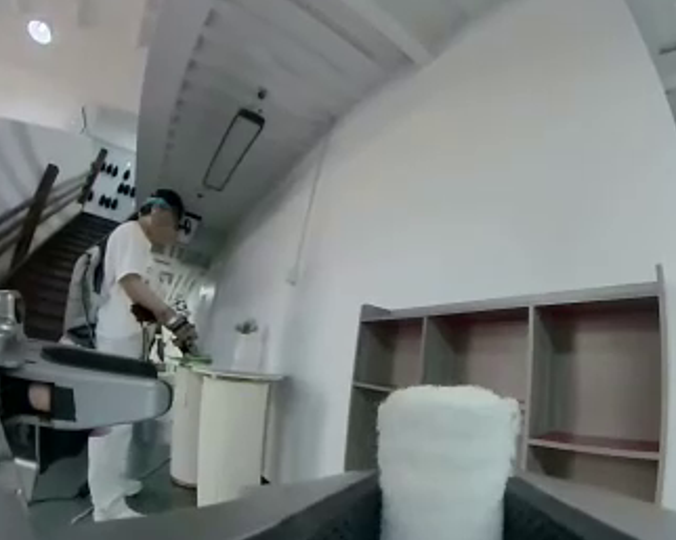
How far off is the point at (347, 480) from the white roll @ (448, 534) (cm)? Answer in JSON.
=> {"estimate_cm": 3.8}
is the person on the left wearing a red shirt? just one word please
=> no
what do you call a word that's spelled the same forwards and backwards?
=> it's called a palindrome.
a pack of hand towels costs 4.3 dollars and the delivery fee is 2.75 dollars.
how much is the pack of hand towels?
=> the pack of hand towels costs 4.3 dollars.
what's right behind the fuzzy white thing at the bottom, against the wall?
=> an open shelving unit
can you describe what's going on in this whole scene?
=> a person in white clothes and a dark cap stands on the left by a pale counter, with a dark staircase behind them. a fuzzy white object is up close at the bottom, in front of an open shelving unit against a big white wall. part of some grey equipment sticks in from the left edge.
